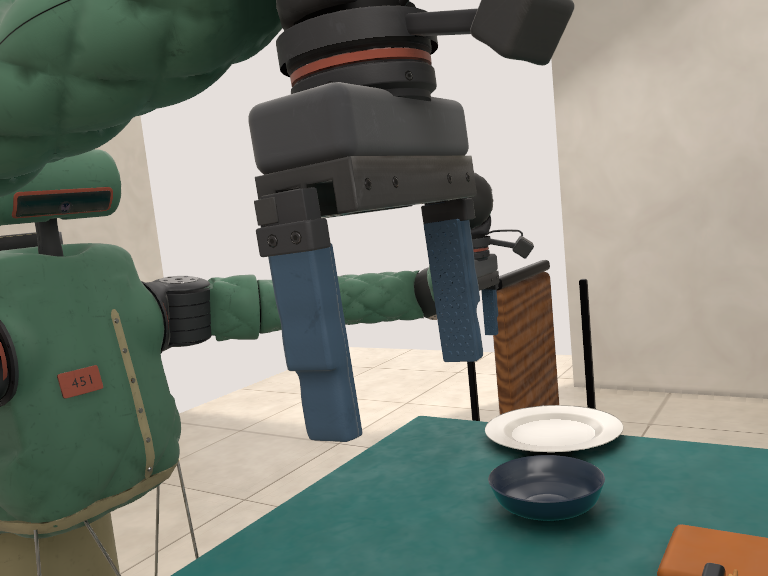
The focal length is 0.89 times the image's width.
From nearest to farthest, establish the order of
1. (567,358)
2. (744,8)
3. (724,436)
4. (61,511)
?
(61,511) < (724,436) < (744,8) < (567,358)

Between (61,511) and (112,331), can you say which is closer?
(61,511)

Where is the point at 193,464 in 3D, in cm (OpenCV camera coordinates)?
(-99.4, 92.1, 359.6)

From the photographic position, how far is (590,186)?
157.86 inches

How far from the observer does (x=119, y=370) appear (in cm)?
117.9

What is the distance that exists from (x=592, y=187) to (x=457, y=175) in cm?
389.9

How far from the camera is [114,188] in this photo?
1.168m

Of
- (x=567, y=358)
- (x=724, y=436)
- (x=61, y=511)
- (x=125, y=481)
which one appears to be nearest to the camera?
(x=61, y=511)

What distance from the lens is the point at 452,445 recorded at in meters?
1.338

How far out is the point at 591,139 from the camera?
13.003 feet

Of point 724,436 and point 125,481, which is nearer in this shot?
point 125,481

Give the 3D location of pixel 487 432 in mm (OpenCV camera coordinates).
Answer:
(201, 281, 1338)

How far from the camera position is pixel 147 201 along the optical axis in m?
7.138

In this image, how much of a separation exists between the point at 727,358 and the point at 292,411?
8.388 ft

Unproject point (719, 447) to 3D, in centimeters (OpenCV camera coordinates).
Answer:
(58.3, 27.7, 119.8)

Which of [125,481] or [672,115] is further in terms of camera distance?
[672,115]

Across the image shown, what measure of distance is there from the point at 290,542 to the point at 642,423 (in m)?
2.915

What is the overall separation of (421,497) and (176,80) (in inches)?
36.25

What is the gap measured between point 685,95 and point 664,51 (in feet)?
0.863

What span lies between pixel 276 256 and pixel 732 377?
13.282ft

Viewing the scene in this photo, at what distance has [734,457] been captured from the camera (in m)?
1.151

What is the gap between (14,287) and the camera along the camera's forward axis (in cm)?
107.7

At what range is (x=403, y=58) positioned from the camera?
0.279 m
